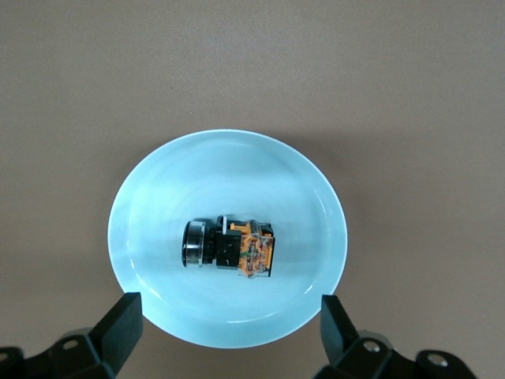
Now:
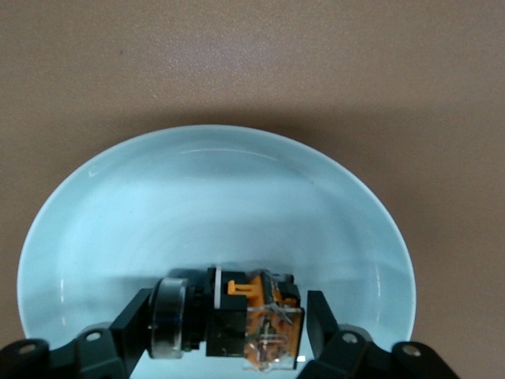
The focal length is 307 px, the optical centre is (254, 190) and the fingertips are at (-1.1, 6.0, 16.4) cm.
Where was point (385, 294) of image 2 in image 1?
[331, 241]
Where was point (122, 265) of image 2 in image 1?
[167, 216]
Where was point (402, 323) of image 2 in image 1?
[340, 258]
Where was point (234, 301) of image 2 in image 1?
[234, 232]
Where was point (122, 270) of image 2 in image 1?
[167, 219]
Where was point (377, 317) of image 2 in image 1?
[327, 256]
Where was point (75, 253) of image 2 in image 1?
[138, 209]
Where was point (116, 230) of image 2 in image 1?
[164, 194]
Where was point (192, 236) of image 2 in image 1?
[210, 198]
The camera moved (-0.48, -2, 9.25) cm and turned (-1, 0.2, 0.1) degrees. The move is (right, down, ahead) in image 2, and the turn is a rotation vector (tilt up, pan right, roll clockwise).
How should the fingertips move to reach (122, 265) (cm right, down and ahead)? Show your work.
In image 1: (167, 216)
Lens distortion: small
With the camera's turn undone = (167, 216) rotated by (1, -0.2, -0.1) degrees = (166, 211)
Parallax in y = 211 - 265 = -54 px
Pixels from centre = 211 - 190 = 21 px
Depth = (focal length · move down - pixels from centre · move ahead) / parallax = (307 · (-2) - 21 · 9.25) / (-54) = (-614 - 194.25) / (-54) = -808.25 / (-54) = 15.0 cm
Right of the camera = (x - centre x) · depth / focal length = (122 - 254) · 15.0 / 307 = -6.4 cm
Down from the camera = (y - centre y) · depth / focal length = (265 - 190) · 15.0 / 307 = 3.7 cm
From the fingertips = (right, down, depth) - fingertips = (-6.4, 3.7, 15.0) - (-1.1, 6.0, 16.4) = (-5.3, -2.3, -1.4) cm
Between the fingers? no
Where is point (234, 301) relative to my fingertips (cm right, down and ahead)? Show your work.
In image 1: (234, 232)
Lens distortion: small
With the camera's turn undone = (234, 232) rotated by (1, -0.2, -0.1) degrees = (233, 227)
Parallax in y = 227 - 301 = -74 px
Pixels from centre = 227 - 190 = 37 px
Depth = (focal length · move down - pixels from centre · move ahead) / parallax = (307 · (-2) - 37 · 9.25) / (-74) = (-614 - 342.25) / (-74) = -956.25 / (-74) = 12.9 cm
Right of the camera = (x - centre x) · depth / focal length = (234 - 254) · 12.9 / 307 = -0.8 cm
Down from the camera = (y - centre y) · depth / focal length = (301 - 190) · 12.9 / 307 = 4.7 cm
From the fingertips = (right, down, depth) - fingertips = (-0.8, 4.7, 12.9) - (-1.1, 6.0, 16.4) = (0.3, -1.3, -3.5) cm
Between the fingers? maybe
